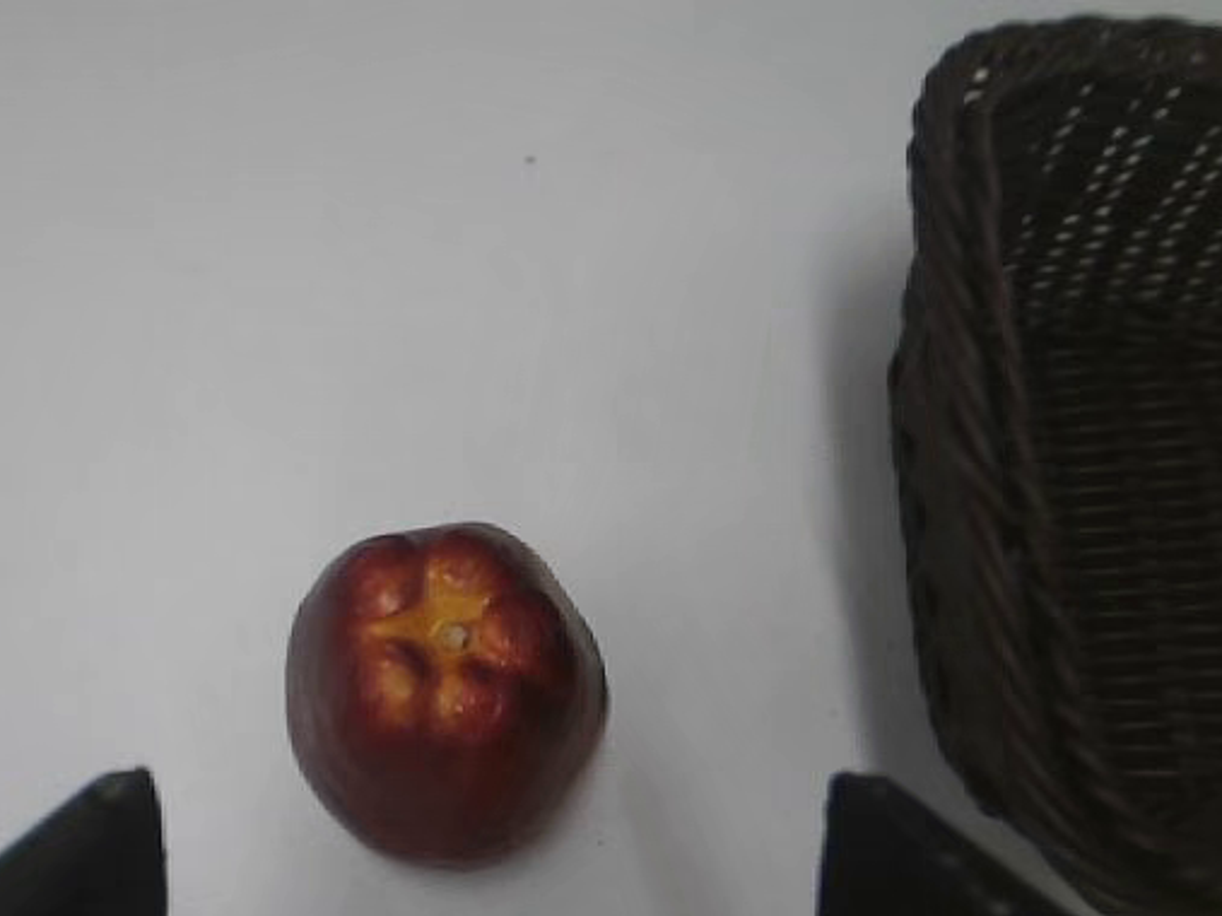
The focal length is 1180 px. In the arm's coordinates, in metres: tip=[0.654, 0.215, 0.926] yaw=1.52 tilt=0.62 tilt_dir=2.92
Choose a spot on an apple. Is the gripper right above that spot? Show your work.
Apple: pixel (444, 697)
Where the gripper would land: (386, 838)
Error right in the picture ≈ 0.007 m
Error up in the picture ≈ 0.027 m
Picture right, in the arm's axes = (cos(yaw), sin(yaw)) = (cos(1.52), sin(1.52)) = (0.051, 0.999)
Picture up, in the arm's axes = (-sin(yaw), cos(yaw)) = (-0.999, 0.051)
Move = error right × picture right + error up × picture up = 0.007 × (0.051, 0.999) + 0.027 × (-0.999, 0.051) = (-0.027, 0.008) m
Target = tip + move = (0.654, 0.215) + (-0.027, 0.008) = (0.627, 0.223) m
Length of the move = √((-0.027)² + 0.008²) = 0.028 m
Lined up (within 0.02 m)? 0.028 ≥ 0.02, so no
